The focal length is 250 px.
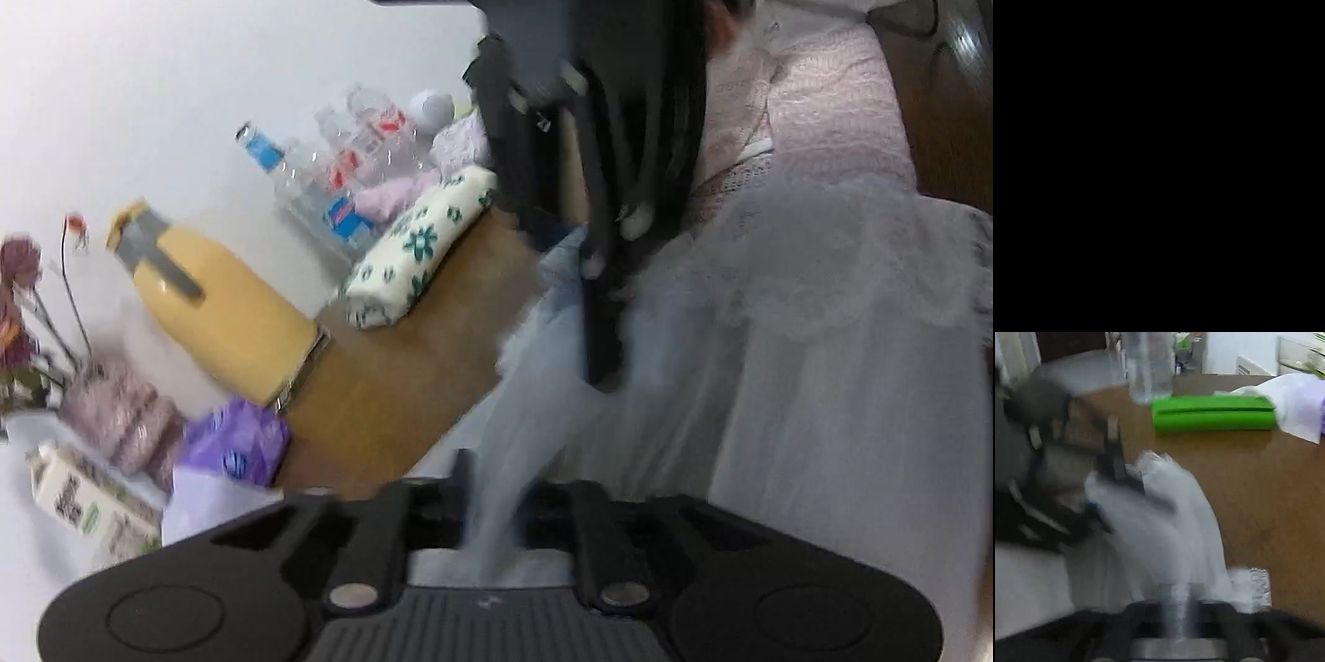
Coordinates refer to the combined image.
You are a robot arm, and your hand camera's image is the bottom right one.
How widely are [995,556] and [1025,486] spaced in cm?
10.2

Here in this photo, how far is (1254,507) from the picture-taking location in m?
0.220

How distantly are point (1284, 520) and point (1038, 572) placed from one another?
8.60 inches

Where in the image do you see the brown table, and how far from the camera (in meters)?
(1314, 523), 0.203 meters

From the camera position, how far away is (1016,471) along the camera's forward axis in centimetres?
15.3

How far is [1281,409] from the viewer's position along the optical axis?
0.985 feet

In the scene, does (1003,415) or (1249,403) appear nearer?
(1003,415)

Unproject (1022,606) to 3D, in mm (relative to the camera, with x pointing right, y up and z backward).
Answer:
(-111, -81, -166)

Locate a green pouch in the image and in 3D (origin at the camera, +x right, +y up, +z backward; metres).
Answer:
(1212, 416), at (0.062, 0.100, -0.295)

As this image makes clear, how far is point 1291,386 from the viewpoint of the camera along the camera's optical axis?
0.300m

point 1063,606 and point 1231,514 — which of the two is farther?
point 1231,514

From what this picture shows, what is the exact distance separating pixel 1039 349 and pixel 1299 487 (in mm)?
4111

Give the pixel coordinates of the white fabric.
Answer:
(1178, 523)

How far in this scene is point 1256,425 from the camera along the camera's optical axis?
11.83 inches

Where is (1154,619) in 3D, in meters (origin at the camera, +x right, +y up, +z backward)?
(-0.003, -0.049, -0.094)

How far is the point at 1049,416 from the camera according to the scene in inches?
5.95

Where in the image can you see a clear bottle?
[1148,352]

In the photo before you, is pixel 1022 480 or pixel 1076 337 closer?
pixel 1022 480

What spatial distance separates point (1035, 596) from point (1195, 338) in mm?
1765

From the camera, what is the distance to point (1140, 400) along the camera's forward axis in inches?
14.59

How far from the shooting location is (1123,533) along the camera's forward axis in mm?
166
